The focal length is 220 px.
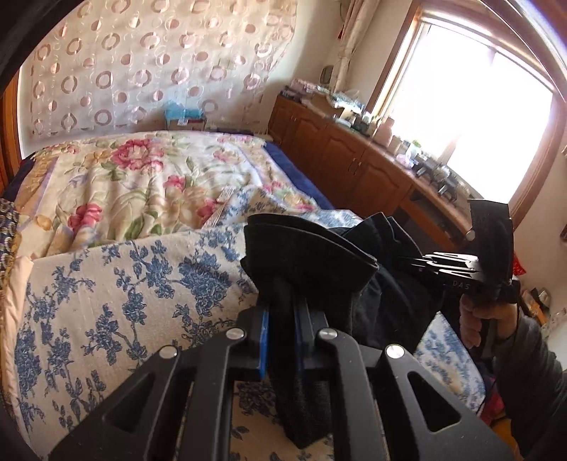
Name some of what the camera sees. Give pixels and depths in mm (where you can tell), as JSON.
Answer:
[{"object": "circle-patterned curtain", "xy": [142, 64]}, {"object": "glaring window", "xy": [496, 124]}, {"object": "blue-flowered blanket", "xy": [117, 301], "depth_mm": 152}, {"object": "black garment", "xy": [312, 255], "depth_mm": 109}]

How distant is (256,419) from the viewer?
0.414ft

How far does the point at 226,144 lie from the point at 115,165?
0.606 meters

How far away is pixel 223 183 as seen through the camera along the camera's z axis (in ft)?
2.681

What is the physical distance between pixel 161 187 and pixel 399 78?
6.358ft

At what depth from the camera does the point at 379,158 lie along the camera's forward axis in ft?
3.898

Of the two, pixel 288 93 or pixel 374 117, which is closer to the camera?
pixel 374 117

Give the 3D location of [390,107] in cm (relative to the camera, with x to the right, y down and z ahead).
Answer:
(92.5, -109.0, 145.1)

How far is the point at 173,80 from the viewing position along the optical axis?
1.228 meters

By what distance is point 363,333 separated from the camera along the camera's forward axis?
0.162 metres

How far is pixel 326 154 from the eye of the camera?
1516 mm

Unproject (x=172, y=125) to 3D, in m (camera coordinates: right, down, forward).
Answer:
(-0.819, -0.826, 1.330)

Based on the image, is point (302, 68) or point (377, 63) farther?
point (302, 68)

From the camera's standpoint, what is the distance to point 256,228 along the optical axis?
112 millimetres

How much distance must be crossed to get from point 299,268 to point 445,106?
1.856 m

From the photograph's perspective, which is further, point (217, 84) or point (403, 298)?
point (217, 84)

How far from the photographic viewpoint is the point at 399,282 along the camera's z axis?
21.9 centimetres

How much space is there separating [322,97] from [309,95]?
175 mm
